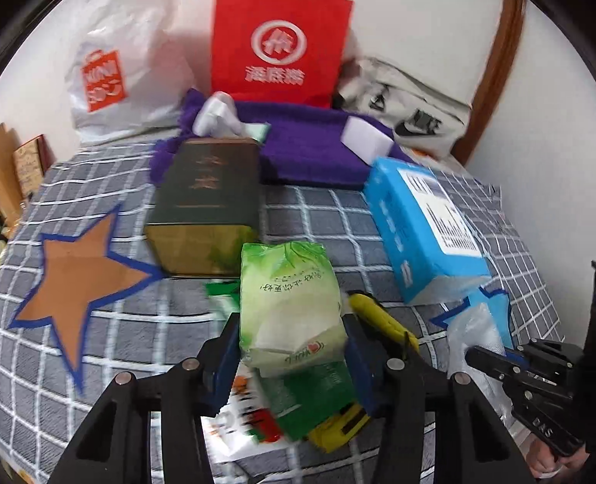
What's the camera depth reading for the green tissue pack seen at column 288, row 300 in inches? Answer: 4.4 inches
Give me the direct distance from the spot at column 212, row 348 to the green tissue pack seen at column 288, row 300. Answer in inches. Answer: 1.7 inches
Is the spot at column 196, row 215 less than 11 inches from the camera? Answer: yes
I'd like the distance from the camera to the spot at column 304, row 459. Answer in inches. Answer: 4.0 inches
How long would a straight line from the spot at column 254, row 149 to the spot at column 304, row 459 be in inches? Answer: 9.7 inches
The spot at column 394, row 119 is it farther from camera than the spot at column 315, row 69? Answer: yes
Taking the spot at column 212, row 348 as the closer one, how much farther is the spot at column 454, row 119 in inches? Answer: 12.8 inches
